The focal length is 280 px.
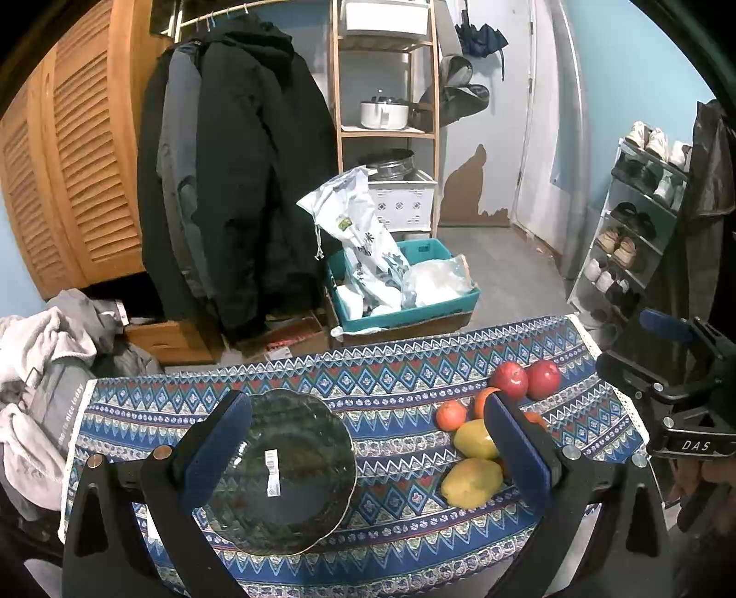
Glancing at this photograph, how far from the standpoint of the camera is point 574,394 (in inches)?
16.74

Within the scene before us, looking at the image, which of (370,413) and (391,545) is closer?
(391,545)

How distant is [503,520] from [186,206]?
78.5 centimetres

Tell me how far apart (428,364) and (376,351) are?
9.6 centimetres

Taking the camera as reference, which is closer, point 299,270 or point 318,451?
point 318,451

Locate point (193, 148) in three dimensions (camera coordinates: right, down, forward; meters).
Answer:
(-0.347, -0.325, 0.419)

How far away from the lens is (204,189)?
1.506ft

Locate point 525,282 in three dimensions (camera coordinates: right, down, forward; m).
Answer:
(0.846, -0.146, 1.325)

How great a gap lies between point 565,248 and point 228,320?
5.493 ft

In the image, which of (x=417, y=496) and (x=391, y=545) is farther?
(x=417, y=496)

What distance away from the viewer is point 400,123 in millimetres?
702

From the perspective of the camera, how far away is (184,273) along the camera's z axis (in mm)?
577

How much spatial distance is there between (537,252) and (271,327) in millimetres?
1645

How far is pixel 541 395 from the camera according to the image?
41.4 cm

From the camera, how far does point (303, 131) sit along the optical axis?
571mm

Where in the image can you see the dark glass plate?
(285,469)

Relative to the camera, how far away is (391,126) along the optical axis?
696 millimetres

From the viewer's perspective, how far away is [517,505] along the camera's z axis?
0.938ft
